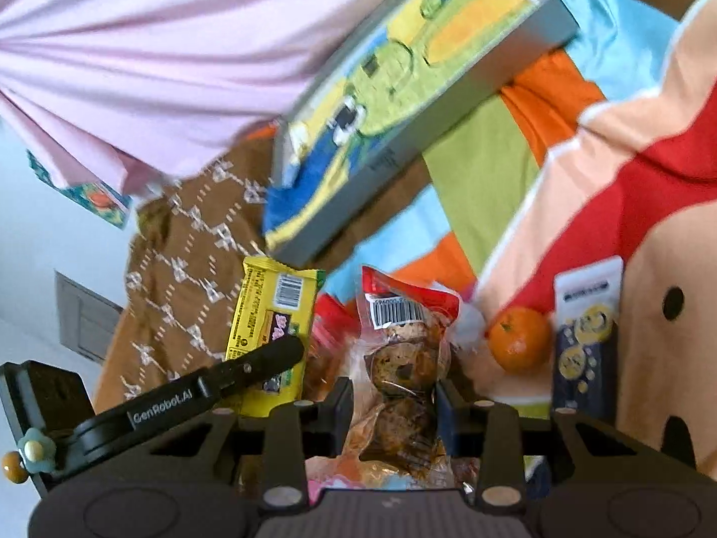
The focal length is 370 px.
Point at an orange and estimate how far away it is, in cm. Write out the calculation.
Position in the image: (519, 338)
Edges: (506, 310), (535, 367)
Size in the image = √((535 - 506)² + (367 - 310)²) = 64 px
Physical size ≈ 3.6 cm
Depth = focal length × physical size / size in the image = 370 × 3.6 / 64 = 20.8 cm
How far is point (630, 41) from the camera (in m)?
0.16
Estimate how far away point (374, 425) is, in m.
0.13
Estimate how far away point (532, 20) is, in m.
0.17
